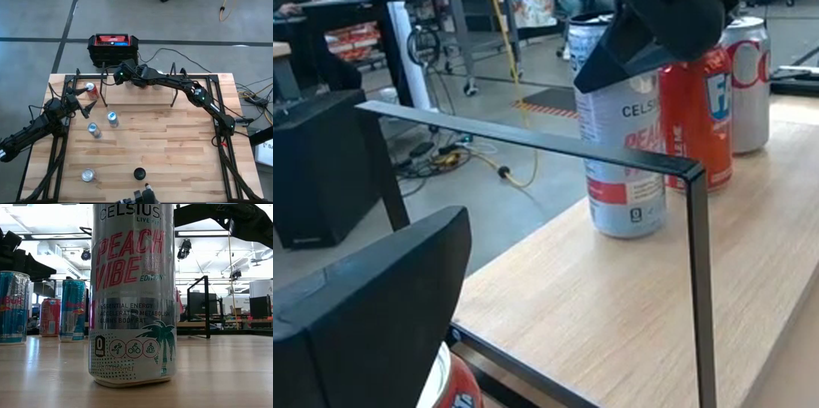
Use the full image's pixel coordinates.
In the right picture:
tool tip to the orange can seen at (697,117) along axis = 0.273 m
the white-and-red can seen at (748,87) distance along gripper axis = 0.344 m
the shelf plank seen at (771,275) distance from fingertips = 0.216 m
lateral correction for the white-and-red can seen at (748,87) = right
